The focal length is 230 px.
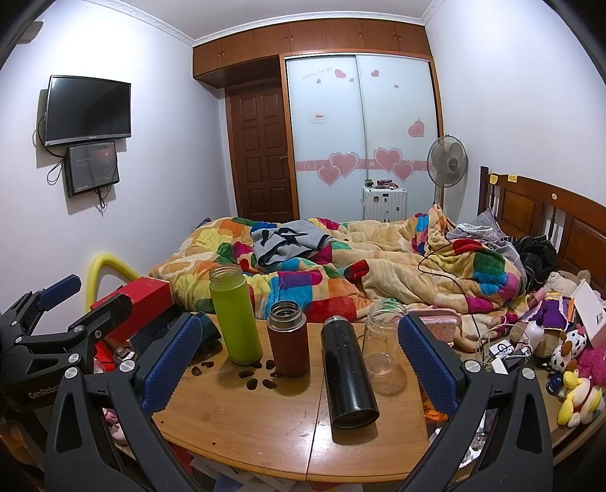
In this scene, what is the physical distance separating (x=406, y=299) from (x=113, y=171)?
5.679ft

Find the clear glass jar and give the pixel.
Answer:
(383, 348)

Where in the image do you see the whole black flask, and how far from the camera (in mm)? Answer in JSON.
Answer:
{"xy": [349, 374], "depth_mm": 289}

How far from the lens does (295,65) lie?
181.5cm

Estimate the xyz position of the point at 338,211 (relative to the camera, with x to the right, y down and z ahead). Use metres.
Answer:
(0.415, -0.402, 2.338)

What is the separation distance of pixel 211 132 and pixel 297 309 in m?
2.85

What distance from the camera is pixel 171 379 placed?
0.08m

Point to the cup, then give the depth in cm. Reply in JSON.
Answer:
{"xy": [209, 330], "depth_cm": 40.8}

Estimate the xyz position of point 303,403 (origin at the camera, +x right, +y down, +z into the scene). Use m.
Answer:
(0.009, 0.235, 0.305)

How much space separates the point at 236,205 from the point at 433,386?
3245 millimetres

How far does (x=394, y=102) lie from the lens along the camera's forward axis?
1803 millimetres

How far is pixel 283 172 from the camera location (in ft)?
9.34

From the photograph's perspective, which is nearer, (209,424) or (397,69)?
(209,424)

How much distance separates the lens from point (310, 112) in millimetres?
2009

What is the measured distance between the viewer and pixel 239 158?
2.86m

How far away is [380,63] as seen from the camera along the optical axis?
5.416 ft

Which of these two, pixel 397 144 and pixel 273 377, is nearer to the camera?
pixel 273 377

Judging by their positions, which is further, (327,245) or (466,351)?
(327,245)

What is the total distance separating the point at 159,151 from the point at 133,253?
90.3 centimetres

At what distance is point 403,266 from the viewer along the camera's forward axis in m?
0.73

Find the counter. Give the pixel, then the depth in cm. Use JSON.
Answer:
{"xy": [258, 428], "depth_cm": 26.3}
